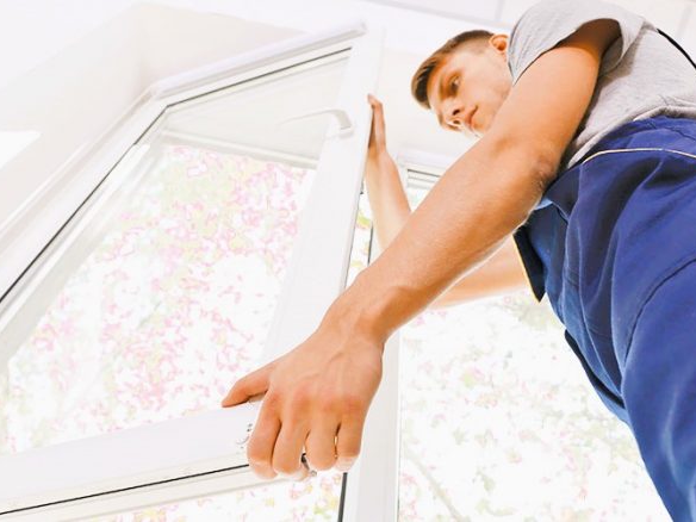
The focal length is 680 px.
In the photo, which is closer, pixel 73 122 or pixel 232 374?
pixel 232 374

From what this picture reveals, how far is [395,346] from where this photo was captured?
158 cm

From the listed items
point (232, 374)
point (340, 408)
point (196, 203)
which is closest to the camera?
point (340, 408)

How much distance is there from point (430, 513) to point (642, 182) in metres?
0.96

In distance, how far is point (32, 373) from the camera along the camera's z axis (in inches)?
46.8

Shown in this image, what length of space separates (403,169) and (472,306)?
0.53m

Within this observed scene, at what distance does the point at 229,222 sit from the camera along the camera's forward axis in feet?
5.11

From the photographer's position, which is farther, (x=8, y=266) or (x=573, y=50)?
(x=8, y=266)

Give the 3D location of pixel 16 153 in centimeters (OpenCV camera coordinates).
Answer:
(-65, -21, 132)

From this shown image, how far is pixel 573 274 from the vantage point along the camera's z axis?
0.79m

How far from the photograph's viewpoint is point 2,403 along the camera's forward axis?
1.13 m

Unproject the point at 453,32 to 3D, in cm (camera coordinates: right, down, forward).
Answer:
(32, -70, 207)

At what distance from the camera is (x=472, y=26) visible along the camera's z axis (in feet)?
7.03

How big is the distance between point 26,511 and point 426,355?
3.76 ft

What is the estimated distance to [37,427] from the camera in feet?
3.54

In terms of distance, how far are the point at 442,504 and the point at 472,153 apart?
96 centimetres

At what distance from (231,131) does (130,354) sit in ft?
2.31

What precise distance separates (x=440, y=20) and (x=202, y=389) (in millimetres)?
1485

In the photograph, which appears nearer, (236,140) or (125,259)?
(125,259)

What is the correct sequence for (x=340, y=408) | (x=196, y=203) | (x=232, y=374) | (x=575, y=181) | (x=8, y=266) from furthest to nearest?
1. (x=196, y=203)
2. (x=8, y=266)
3. (x=232, y=374)
4. (x=575, y=181)
5. (x=340, y=408)

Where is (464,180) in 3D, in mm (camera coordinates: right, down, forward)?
(119, -82, 693)

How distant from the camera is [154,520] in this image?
3.53 feet

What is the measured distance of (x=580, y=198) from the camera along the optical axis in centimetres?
71
